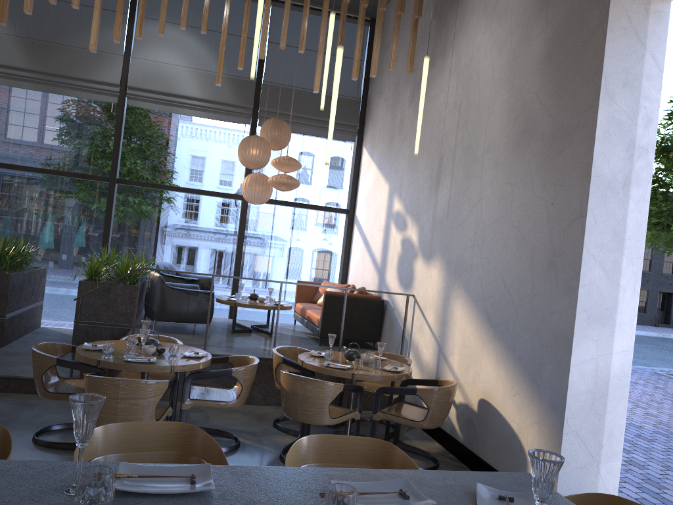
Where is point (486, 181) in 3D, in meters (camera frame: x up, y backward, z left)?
(0.67, -5.50, -1.42)

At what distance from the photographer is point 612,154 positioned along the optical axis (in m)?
4.07

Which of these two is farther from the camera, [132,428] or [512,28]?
[512,28]

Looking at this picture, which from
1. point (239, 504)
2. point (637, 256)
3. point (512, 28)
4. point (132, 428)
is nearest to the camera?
point (239, 504)

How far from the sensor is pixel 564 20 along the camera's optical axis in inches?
179

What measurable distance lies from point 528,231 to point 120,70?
23.2 ft

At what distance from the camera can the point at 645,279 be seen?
3169 centimetres

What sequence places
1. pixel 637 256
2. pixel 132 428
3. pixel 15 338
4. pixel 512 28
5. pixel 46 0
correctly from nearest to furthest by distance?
pixel 132 428, pixel 637 256, pixel 512 28, pixel 15 338, pixel 46 0

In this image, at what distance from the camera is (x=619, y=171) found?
4.09 m

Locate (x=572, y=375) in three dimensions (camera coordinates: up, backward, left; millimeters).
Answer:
(-847, -4030, -1634)

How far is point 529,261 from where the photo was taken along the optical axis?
4.65 m

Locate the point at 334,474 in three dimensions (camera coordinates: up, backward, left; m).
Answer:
(-0.65, -1.70, 0.00)

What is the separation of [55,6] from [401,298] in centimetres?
685

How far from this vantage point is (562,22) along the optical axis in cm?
458

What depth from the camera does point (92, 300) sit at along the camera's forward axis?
24.1 feet

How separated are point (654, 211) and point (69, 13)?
1146 centimetres

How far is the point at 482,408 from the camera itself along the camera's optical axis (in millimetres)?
5101

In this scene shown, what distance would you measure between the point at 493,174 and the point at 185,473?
4444mm

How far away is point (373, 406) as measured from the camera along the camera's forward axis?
507 cm

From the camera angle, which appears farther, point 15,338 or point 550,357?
point 15,338

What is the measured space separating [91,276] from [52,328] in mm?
2018

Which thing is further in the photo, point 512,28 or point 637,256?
point 512,28

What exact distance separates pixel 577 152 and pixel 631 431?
16.0 feet
